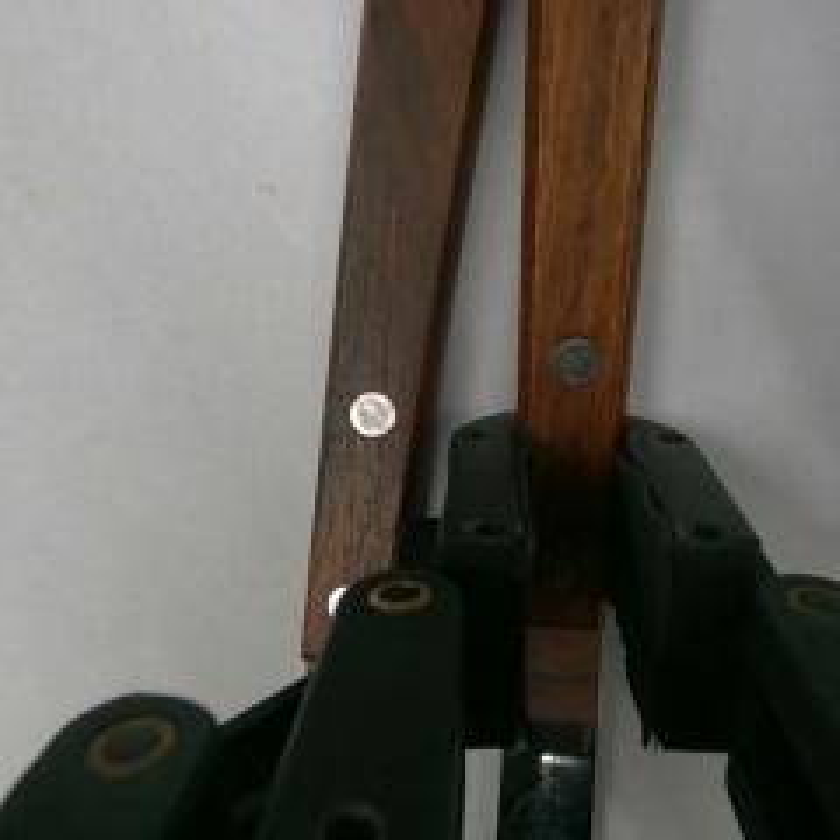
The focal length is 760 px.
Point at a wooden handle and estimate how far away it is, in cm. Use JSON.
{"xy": [425, 36], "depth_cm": 8.7}
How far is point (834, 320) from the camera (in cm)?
10.2
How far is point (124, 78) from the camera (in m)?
0.100
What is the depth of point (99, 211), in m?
0.103
